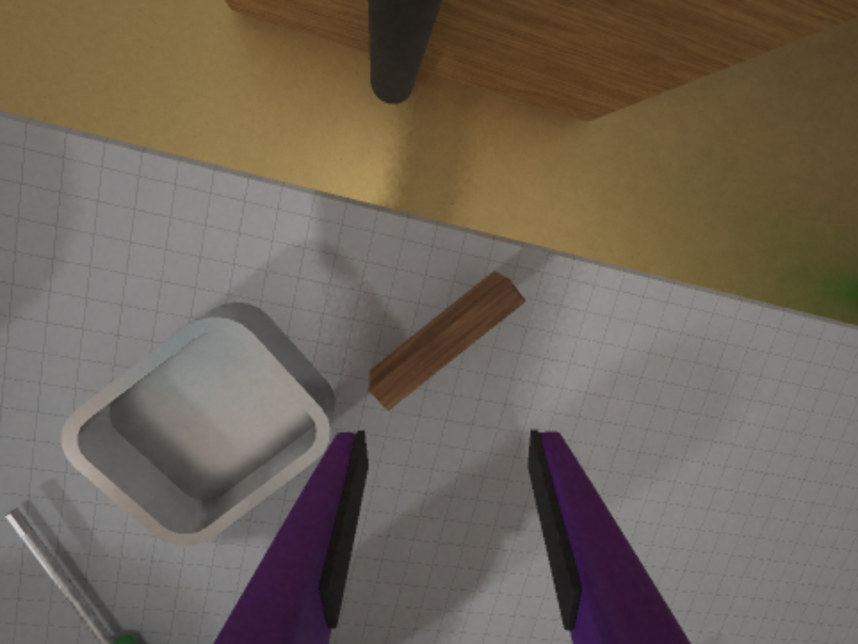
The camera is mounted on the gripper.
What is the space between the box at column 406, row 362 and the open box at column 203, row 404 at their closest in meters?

0.017 m

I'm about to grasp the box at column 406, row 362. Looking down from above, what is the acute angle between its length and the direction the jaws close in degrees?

37°

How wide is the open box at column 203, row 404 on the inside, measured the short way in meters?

0.054 m

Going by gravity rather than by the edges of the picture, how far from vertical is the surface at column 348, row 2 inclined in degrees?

0°

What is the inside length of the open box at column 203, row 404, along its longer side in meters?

0.064 m

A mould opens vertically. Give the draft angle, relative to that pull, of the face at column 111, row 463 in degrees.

0°

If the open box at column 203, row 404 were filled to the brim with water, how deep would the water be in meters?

0.018 m

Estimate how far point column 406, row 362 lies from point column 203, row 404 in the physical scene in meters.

0.079 m

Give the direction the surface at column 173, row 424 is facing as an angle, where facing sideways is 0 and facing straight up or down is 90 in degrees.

90°

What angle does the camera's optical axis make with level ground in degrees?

73°

